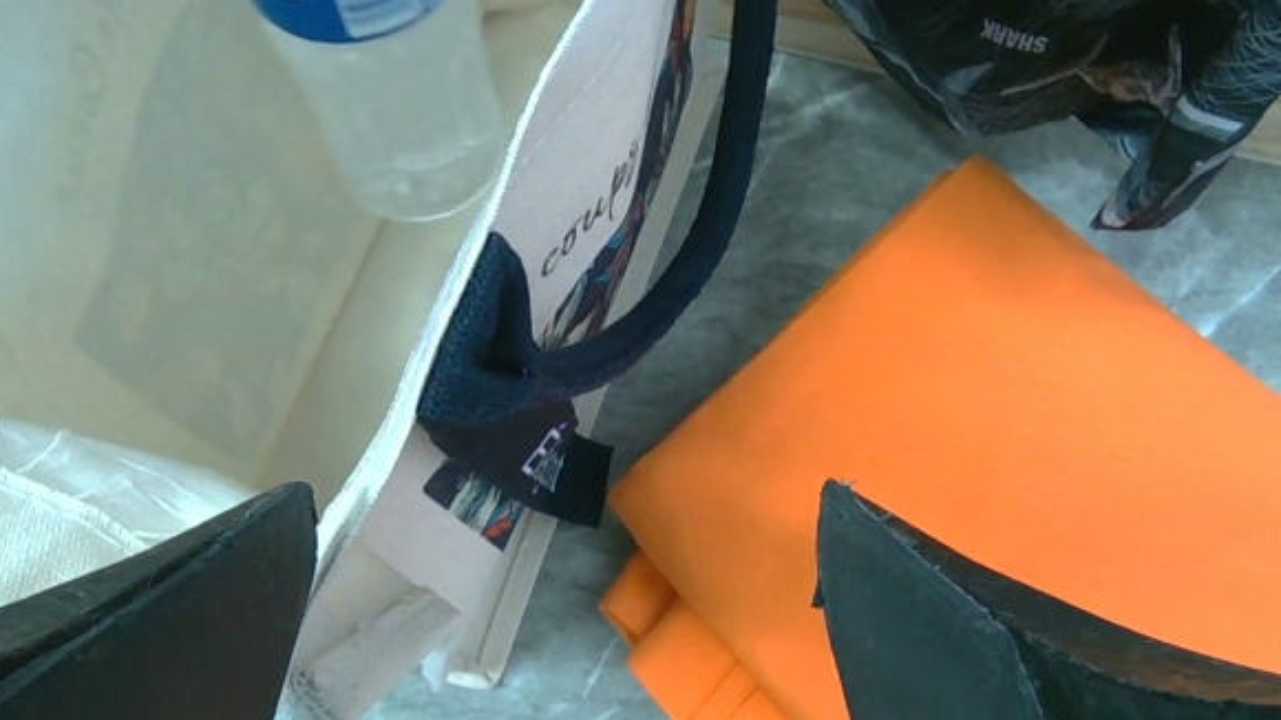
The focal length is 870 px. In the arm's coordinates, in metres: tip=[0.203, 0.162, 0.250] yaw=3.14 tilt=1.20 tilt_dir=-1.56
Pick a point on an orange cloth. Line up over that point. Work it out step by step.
Orange cloth: pixel (983, 376)
Going straight down, the gripper lands at: (602, 618)
Gap right in the picture ≈ 0.165 m
Gap up in the picture ≈ 0.099 m
Picture right, in the arm's axes = (cos(yaw), sin(yaw)) = (cos(3.14), sin(3.14)) = (-1.000, 0.002)
Picture up, in the arm's axes = (-sin(yaw), cos(yaw)) = (-0.002, -1.000)
Move = gap right × picture right + gap up × picture up = 0.165 × (-1.000, 0.002) + 0.099 × (-0.002, -1.000) = (-0.165, -0.099) m
Target = tip + move = (0.203, 0.162) + (-0.165, -0.099) = (0.038, 0.063) m
Distance to move = √((-0.165)² + (-0.099)²) = 0.192 m
Already lined up (within 0.02 m)? 0.192 ≥ 0.02, so no
